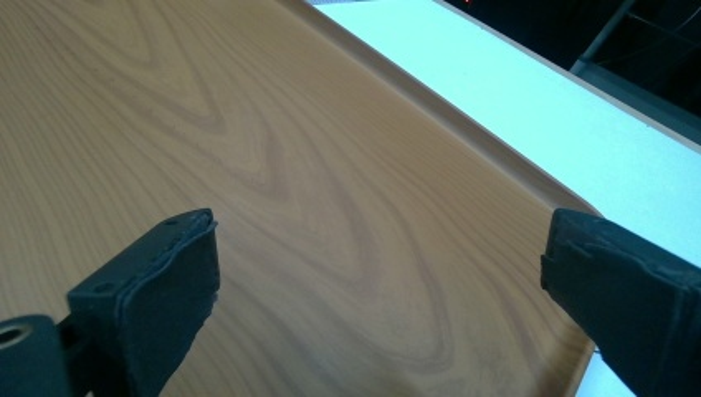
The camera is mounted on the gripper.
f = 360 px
How much distance separates the camera from the spot at pixel (367, 32)?
Answer:
roughly 322 millimeters
For the spot at pixel (453, 166) and the spot at pixel (80, 138), whose distance to the camera is larger?
Answer:
the spot at pixel (453, 166)
Judge whether the spot at pixel (70, 123) lies more than 90 millimeters away from the camera.
Answer:
yes
Which one is more distant from the lens: the spot at pixel (210, 189) or the spot at pixel (71, 268)?
Answer:
the spot at pixel (210, 189)
What's the range from the camera to the spot at pixel (303, 277)?
Answer:
roughly 134 millimeters
